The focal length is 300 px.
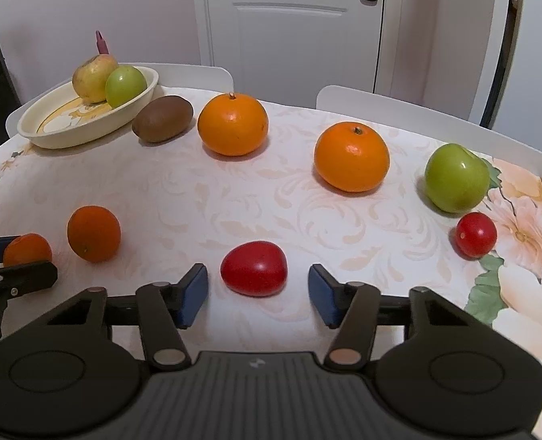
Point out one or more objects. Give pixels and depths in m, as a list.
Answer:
- red tomato (254, 268): 0.138 m

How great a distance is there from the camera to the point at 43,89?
0.656 m

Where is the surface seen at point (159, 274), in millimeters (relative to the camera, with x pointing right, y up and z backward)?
(-68, -35, -175)

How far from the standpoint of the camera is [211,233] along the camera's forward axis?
0.650 ft

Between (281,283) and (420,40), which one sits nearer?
(281,283)

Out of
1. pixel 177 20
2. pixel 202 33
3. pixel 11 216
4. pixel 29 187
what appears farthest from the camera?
pixel 202 33

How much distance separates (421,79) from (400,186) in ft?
3.244

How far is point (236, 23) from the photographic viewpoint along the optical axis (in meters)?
1.099

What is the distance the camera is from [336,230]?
20.0cm

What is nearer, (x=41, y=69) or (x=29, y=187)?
(x=29, y=187)

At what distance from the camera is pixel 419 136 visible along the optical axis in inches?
10.80

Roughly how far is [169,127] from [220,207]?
11.2cm

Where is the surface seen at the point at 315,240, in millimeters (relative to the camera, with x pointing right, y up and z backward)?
(29, -14, -194)

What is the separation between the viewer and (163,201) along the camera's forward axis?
8.63 inches

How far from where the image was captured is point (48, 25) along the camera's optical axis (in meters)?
0.562

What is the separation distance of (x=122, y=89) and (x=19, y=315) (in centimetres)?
26.7

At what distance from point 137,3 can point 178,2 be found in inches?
9.27

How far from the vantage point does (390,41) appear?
89.4 centimetres
